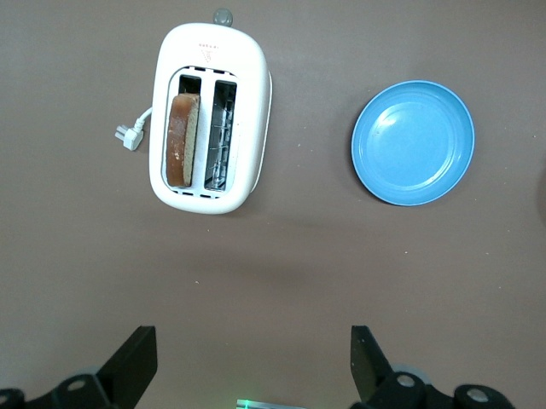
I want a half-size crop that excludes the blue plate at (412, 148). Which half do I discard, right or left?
Right
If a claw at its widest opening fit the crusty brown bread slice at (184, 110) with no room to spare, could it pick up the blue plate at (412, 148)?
No
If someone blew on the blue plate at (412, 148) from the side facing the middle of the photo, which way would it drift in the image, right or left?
Right
